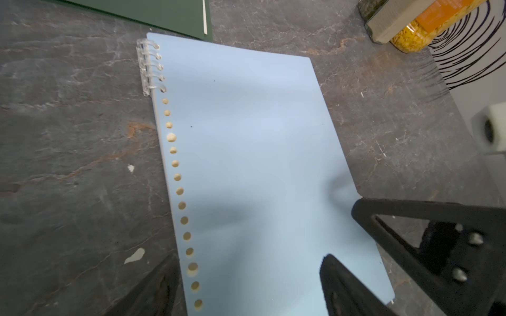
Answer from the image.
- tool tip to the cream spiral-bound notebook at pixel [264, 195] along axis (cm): 6.1
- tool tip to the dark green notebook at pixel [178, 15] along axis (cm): 15.3
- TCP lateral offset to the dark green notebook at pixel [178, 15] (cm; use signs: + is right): -7.2
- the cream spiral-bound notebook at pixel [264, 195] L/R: right
